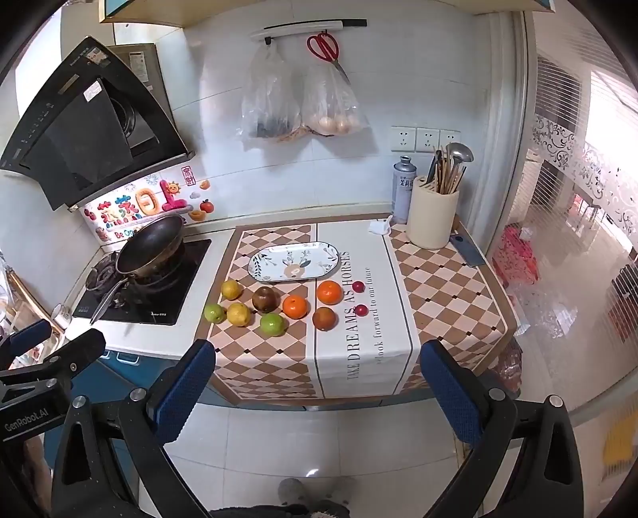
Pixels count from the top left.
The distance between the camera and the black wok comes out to 0.81 m.
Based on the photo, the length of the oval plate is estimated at 0.28 m.
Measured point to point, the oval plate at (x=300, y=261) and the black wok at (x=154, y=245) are 0.60 m apart.
